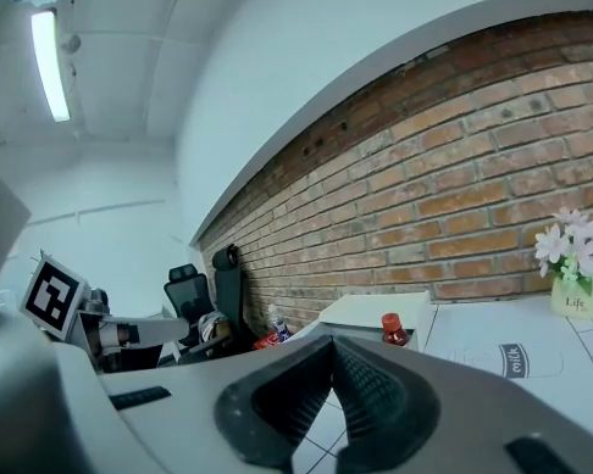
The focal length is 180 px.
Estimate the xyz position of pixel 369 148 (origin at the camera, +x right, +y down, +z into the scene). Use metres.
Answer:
(0.216, -0.281, 0.515)

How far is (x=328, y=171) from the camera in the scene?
25.60 inches

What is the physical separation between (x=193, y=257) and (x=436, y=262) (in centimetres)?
283.6

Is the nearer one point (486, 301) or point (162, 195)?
point (486, 301)

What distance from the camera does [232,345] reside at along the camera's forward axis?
1104 mm

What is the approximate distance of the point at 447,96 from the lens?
0.31 metres

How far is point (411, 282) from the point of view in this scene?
464 mm

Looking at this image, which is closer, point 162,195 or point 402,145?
point 402,145

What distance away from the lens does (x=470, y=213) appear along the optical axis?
32.6cm

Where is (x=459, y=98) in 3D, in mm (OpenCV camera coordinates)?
(385, -365, 291)

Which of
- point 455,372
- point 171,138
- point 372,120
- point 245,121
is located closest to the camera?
point 455,372

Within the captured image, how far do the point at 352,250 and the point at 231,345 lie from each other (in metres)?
1.03

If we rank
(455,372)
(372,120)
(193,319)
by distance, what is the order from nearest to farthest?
1. (455,372)
2. (372,120)
3. (193,319)

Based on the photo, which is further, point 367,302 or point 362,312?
point 367,302

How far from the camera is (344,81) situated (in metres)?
0.42

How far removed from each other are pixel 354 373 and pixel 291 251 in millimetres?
823

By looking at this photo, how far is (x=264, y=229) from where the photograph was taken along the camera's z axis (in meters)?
1.06

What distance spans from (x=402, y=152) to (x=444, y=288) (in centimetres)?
40.1

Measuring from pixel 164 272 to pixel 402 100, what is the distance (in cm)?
295.4

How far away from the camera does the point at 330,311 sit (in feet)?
1.47

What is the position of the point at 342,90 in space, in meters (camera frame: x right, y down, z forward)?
(0.119, -0.442, 0.464)

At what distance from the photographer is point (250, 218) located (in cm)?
117.2

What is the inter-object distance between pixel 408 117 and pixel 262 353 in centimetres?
60.3
